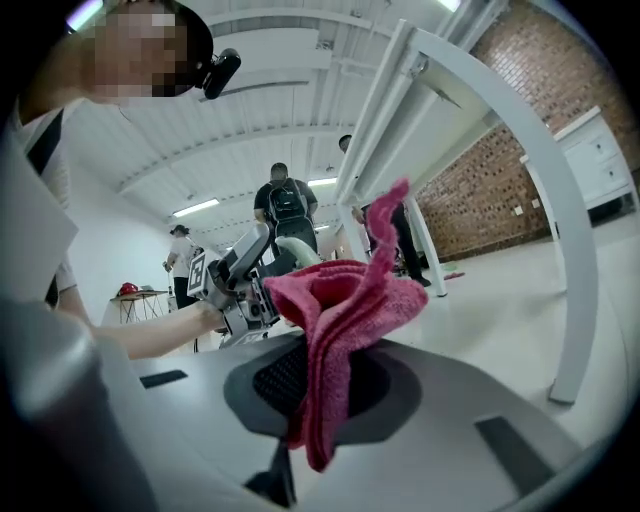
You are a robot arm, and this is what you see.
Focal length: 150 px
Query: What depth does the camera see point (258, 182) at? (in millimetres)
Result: It's 3260 millimetres away.
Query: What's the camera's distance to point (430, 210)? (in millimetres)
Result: Point (430, 210) sits about 2299 millimetres away.
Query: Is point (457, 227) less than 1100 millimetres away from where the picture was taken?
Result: no
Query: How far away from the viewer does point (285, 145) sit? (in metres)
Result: Its depth is about 2.467 metres.
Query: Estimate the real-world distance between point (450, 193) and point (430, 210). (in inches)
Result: Roughly 19.6 inches in a straight line.
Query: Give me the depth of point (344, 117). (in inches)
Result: Depth: 83.0 inches.
